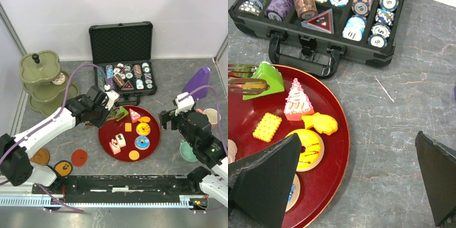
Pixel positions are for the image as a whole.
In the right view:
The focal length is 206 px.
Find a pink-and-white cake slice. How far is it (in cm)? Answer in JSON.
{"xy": [297, 101], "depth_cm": 34.3}
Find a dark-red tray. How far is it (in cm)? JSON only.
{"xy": [342, 142], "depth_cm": 35.5}
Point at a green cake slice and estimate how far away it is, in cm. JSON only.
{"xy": [268, 79], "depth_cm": 33.3}
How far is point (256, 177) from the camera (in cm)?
8.6
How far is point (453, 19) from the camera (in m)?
0.513
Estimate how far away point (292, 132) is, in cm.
33.3
